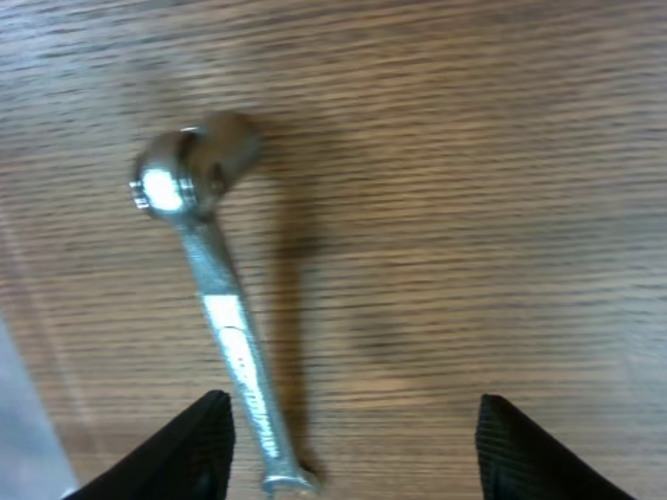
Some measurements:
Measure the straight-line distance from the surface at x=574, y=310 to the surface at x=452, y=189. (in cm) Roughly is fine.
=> ~5 cm
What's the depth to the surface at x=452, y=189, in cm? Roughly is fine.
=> ~11 cm
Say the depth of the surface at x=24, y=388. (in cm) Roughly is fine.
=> ~15 cm
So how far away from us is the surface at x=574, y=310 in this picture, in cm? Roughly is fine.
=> ~12 cm
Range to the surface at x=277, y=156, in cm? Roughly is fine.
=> ~11 cm
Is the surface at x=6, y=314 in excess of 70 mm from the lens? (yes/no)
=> yes
